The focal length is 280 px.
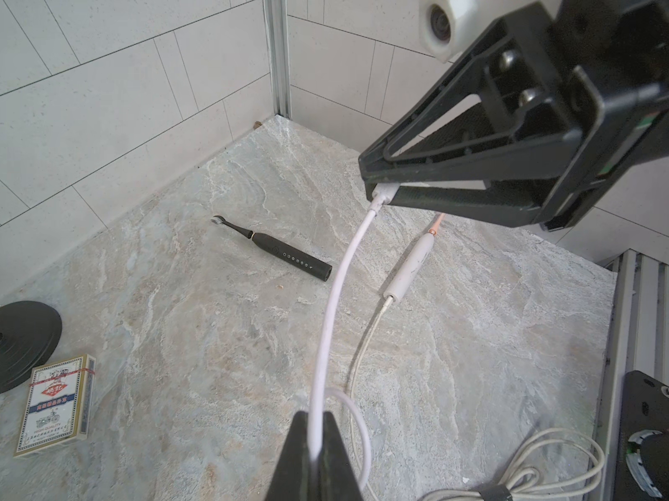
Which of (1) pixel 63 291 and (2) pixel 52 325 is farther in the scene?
(1) pixel 63 291

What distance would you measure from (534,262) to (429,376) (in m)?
0.26

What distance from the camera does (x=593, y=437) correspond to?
1.065 ft

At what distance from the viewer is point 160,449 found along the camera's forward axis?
0.28m

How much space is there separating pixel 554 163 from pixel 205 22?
1.799ft

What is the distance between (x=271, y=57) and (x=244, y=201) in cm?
31.5

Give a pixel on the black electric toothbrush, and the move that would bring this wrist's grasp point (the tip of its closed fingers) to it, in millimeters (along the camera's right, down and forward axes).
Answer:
(289, 257), offset (-62, -43, 320)

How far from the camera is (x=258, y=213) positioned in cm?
47.7

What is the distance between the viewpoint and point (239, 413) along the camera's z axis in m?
0.30

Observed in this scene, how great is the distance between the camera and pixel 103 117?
0.39 metres

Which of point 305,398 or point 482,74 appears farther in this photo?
point 305,398

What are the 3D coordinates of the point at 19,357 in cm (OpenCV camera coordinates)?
(-37.6, 11.9, 30.5)

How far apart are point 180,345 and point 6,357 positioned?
0.20 meters

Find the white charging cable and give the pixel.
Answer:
[339, 278]

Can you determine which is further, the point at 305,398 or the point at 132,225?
the point at 132,225

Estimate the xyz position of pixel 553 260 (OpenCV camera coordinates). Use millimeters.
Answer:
(345, 16, 467)

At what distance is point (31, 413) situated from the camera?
0.892 feet

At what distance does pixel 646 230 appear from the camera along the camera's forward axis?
1.484 ft

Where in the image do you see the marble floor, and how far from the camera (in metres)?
(195, 368), 0.326 metres

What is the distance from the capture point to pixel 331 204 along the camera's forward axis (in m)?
0.50
